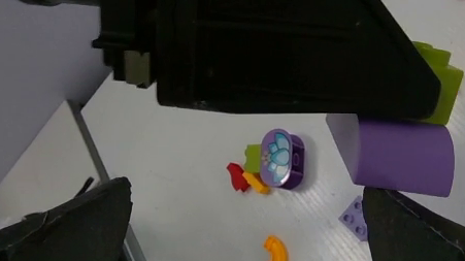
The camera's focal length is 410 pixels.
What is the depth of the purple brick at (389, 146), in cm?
12.8
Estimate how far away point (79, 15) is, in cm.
62.7
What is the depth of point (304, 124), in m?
0.46
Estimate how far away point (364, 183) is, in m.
0.13
